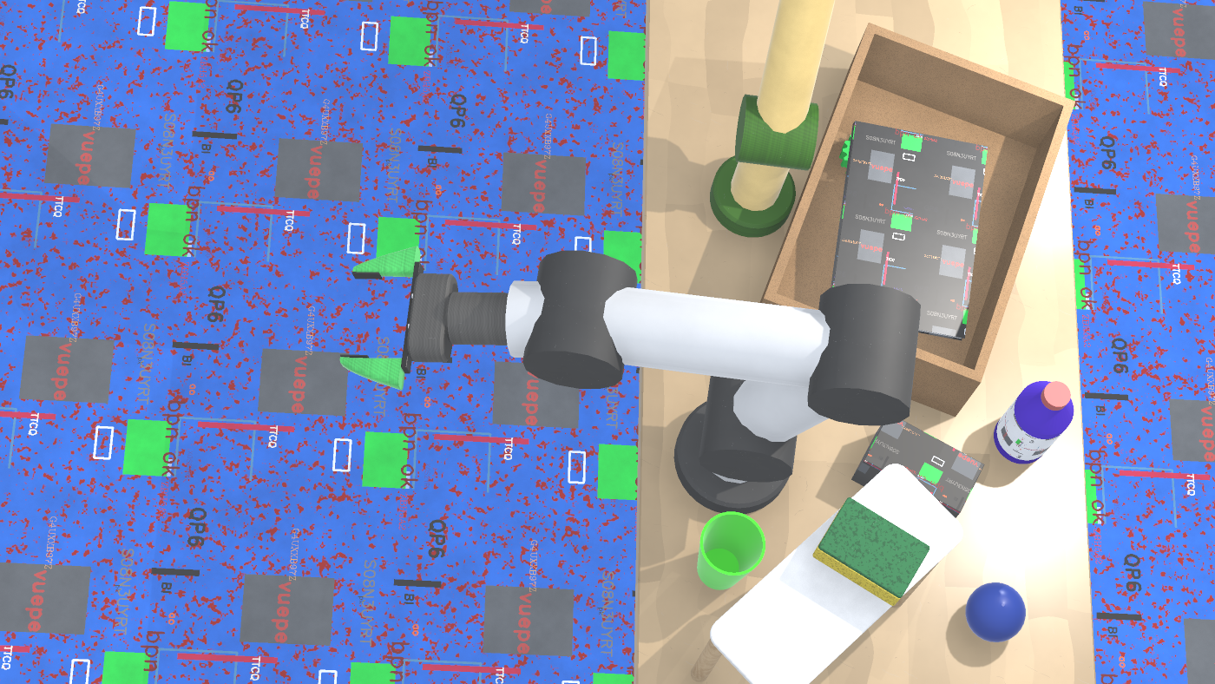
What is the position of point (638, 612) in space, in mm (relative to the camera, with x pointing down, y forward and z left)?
(301, 2633, -34)

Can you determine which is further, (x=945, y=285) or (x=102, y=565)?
(x=102, y=565)

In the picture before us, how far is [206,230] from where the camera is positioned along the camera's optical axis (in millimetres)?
3563

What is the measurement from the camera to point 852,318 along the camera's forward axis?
2317mm

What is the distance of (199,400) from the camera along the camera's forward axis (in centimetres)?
346.8

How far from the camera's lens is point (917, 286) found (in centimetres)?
274.1

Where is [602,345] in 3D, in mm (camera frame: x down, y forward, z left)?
(3, 2368, 5)

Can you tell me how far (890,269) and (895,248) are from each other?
0.026 m

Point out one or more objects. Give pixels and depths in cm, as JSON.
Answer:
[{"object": "sponge", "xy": [871, 551], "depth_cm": 239.4}, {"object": "ball", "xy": [995, 612], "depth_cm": 260.6}]

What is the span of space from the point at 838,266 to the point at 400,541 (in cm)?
97.0

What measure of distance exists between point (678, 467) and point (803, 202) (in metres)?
0.334

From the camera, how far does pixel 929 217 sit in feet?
9.061

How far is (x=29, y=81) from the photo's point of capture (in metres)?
3.620

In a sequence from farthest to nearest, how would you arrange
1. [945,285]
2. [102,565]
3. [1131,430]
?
1. [1131,430]
2. [102,565]
3. [945,285]

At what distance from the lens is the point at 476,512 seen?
11.320 ft

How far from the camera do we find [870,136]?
2773 mm

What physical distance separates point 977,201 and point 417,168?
3.709ft

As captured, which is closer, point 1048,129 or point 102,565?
point 1048,129
